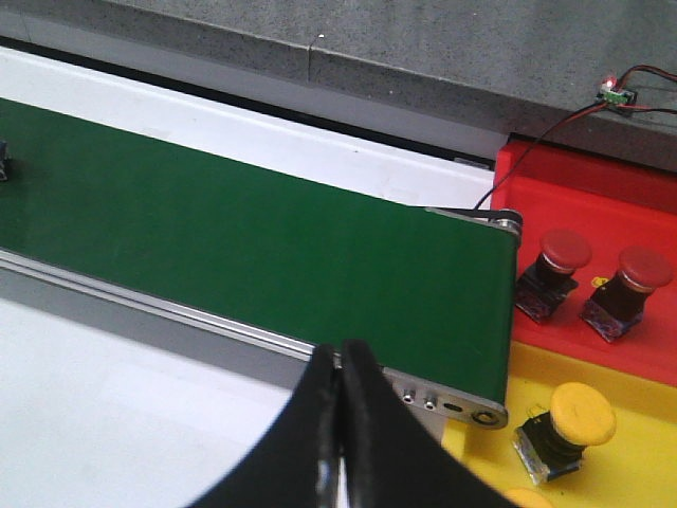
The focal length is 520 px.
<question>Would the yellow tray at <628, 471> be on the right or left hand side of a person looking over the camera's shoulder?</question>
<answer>Right</answer>
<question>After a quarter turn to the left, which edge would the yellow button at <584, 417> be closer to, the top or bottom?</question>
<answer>Top</answer>
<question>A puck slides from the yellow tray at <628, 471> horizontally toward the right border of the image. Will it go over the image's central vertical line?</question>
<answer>No</answer>
